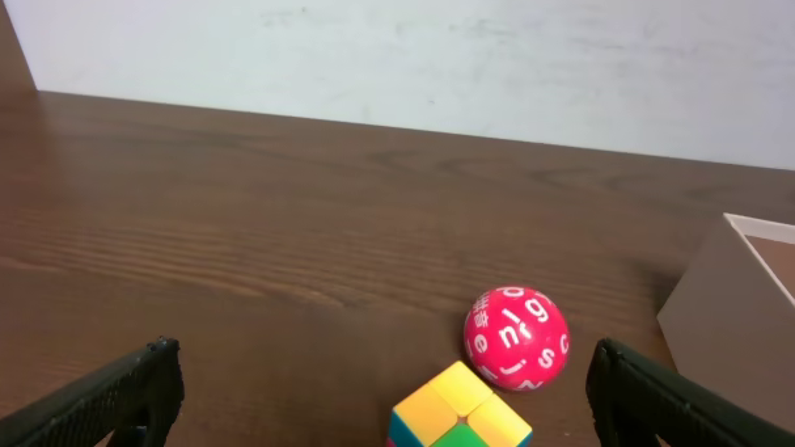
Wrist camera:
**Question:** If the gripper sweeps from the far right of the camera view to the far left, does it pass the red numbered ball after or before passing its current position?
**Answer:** before

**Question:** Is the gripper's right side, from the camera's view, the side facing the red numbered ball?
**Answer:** yes

